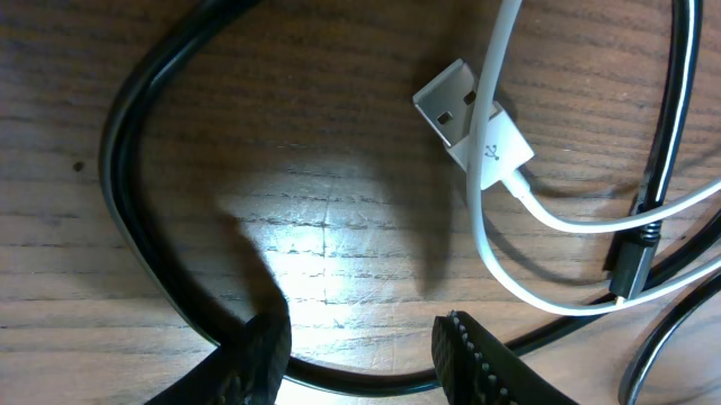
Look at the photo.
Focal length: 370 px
- depth reading for the surface at (261, 327): 3.3 inches
- depth of the surface at (25, 285): 2.9 inches
- lens-to-surface at (251, 132) distance: 2.7 inches
- the surface at (592, 354) depth: 5.9 inches
- distance from the surface at (177, 315) to the surface at (256, 123): 2.1 inches
- the surface at (450, 217) camera range: 3.6 inches
